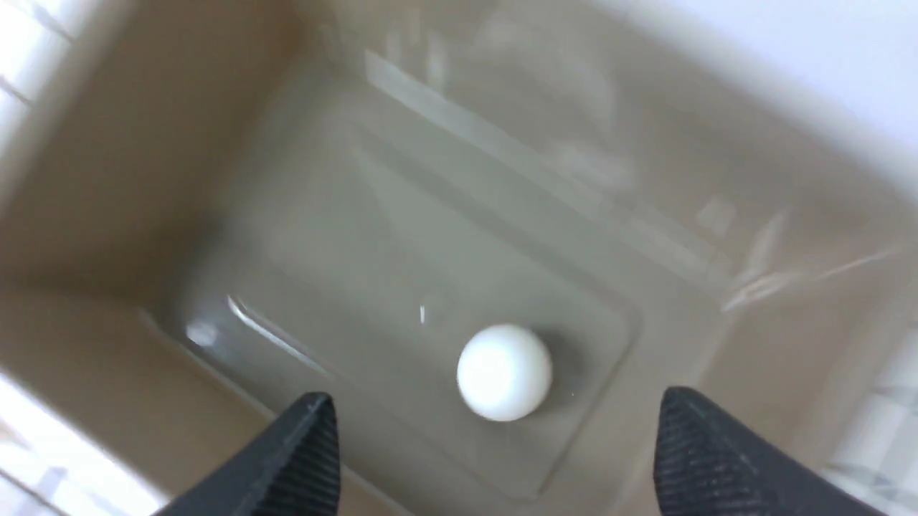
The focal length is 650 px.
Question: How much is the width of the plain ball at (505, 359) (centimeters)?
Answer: About 3.6 cm.

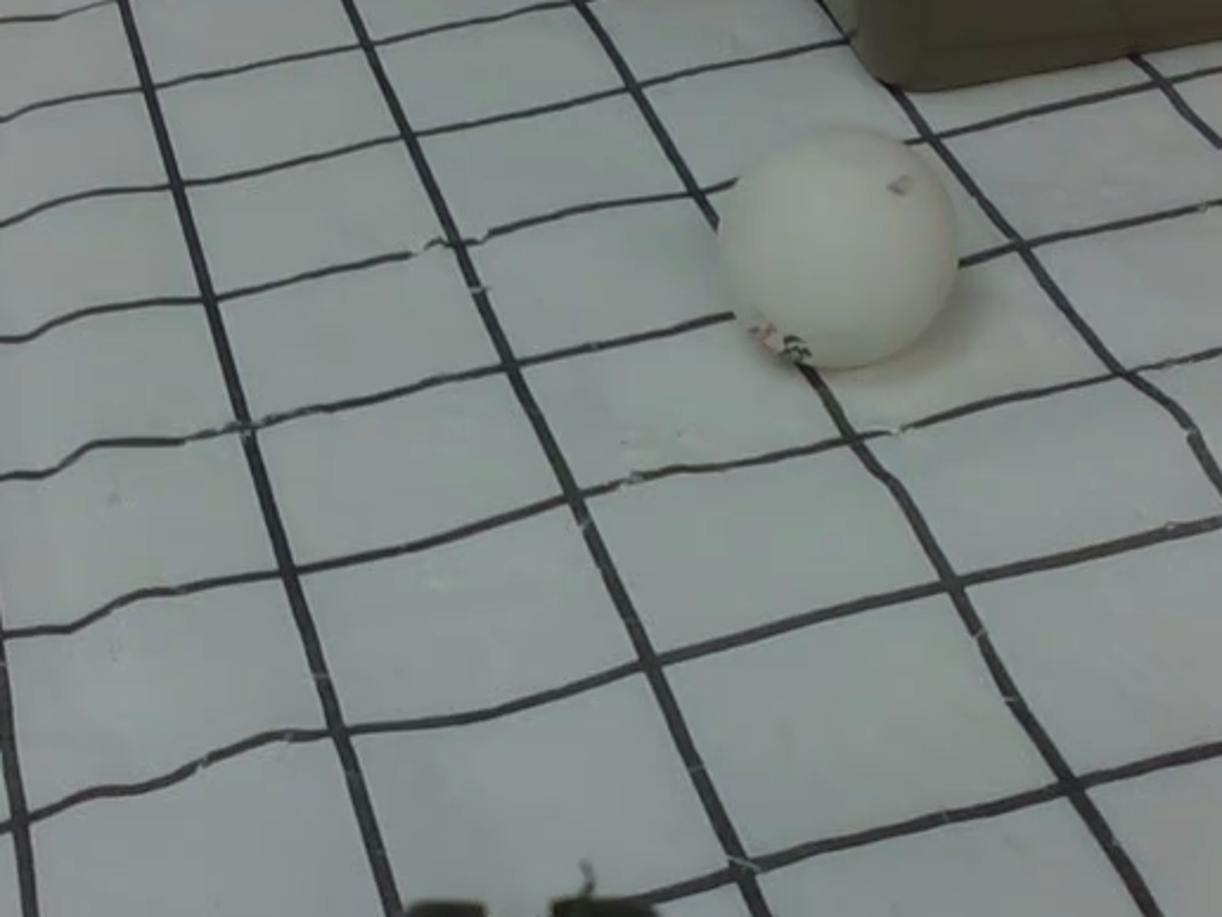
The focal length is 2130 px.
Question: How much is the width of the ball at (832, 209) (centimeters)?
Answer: About 3.8 cm.

